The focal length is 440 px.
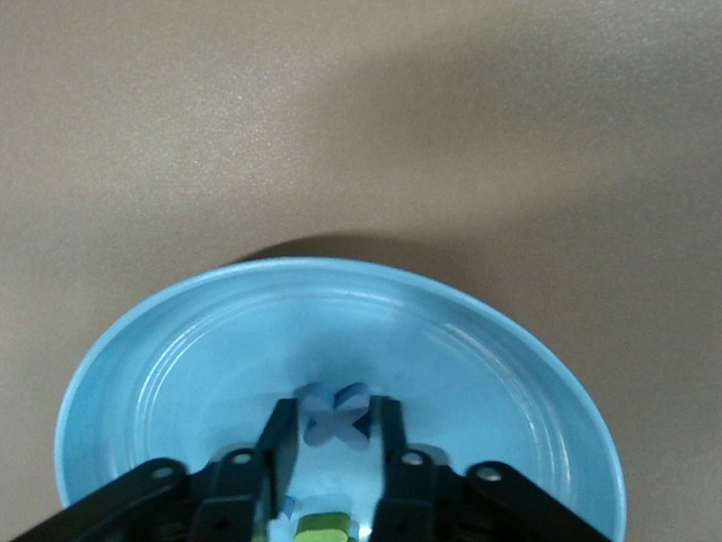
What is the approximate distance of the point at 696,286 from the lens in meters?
0.14

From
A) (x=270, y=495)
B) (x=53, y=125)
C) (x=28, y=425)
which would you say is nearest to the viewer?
(x=270, y=495)

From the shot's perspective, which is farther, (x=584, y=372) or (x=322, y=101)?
(x=584, y=372)

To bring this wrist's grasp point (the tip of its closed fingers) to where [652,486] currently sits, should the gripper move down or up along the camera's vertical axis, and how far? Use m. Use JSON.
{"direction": "down", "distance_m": 0.019}

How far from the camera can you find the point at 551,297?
14.7cm

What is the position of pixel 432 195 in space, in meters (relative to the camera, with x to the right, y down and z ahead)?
(0.022, -0.026, 0.140)

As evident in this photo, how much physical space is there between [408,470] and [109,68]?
15.0 centimetres

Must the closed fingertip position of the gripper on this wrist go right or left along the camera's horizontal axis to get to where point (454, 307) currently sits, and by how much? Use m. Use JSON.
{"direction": "right", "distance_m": 0.038}

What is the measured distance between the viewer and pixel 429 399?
0.521 feet

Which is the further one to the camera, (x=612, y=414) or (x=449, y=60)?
(x=612, y=414)

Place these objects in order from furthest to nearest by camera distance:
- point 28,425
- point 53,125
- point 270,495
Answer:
point 28,425
point 53,125
point 270,495

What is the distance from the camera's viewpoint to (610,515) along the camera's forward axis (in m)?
0.14

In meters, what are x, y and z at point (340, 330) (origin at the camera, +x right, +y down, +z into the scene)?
(-0.009, 0.019, 0.153)

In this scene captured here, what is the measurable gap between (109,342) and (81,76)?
0.281 ft

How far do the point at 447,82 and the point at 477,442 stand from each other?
0.410 feet

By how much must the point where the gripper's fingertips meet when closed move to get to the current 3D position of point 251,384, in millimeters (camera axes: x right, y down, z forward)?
(-33, -21, 1)

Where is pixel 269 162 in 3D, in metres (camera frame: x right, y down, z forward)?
(-0.031, -0.037, 0.142)

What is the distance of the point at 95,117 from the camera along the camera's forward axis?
0.467 feet

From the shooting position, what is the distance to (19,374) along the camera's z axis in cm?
18.0

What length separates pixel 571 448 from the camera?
0.481 feet

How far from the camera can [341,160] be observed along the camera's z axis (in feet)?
0.46

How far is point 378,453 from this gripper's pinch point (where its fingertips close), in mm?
18

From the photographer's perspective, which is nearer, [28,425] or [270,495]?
[270,495]

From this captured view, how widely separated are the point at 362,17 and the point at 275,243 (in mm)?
75

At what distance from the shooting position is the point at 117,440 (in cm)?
17.0

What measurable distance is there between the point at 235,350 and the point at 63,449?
2.72 inches

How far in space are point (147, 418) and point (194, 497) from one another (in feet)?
0.25
